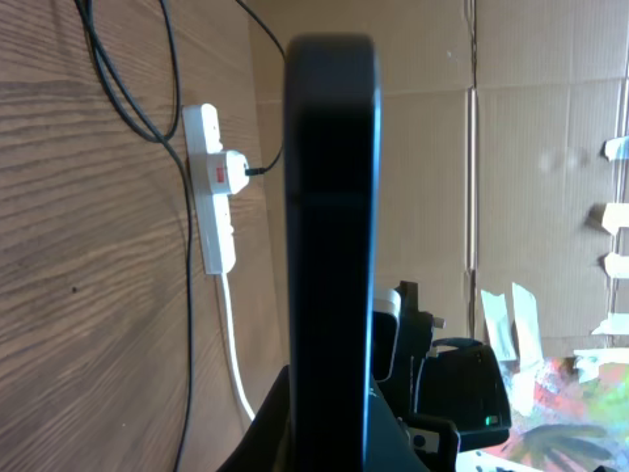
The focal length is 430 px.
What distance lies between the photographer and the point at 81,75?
1.028 feet

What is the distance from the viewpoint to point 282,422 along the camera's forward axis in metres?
0.068

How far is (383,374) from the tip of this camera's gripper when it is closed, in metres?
0.122

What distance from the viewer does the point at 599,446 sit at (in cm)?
100.2

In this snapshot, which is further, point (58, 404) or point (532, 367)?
point (532, 367)

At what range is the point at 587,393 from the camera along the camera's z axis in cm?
97.3

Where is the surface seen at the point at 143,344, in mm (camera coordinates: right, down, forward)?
(-149, 95, 378)

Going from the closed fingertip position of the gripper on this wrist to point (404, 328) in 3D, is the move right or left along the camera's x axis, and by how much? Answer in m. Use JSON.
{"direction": "right", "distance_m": 0.041}

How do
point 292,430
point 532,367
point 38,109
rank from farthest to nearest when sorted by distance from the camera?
point 532,367 → point 38,109 → point 292,430

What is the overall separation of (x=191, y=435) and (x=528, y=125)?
2.699 ft

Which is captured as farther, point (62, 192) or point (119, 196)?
point (119, 196)

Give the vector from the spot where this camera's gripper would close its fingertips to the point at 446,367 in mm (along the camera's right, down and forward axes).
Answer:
(85, 54, 185)

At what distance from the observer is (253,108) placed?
83.3 centimetres

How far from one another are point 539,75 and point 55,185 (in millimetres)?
876

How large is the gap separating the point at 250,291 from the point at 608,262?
2.537 ft

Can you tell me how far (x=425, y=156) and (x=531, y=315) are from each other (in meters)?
0.436

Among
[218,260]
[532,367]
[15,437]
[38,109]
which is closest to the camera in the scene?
[15,437]

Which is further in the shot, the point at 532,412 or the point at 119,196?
the point at 532,412

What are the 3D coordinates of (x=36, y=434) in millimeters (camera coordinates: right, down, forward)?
(-161, 115, 251)

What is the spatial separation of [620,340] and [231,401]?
884mm

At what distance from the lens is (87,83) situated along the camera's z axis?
1.050 ft

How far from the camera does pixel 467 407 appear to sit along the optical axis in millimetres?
271

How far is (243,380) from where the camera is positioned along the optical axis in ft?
2.201

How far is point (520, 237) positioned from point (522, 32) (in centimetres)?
41.7

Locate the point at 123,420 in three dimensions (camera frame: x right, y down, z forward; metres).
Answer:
(-0.150, 0.145, 0.340)

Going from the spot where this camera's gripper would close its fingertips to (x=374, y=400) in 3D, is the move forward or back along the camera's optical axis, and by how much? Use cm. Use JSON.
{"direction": "back", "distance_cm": 2.0}

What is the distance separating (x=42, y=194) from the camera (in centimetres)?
26.8
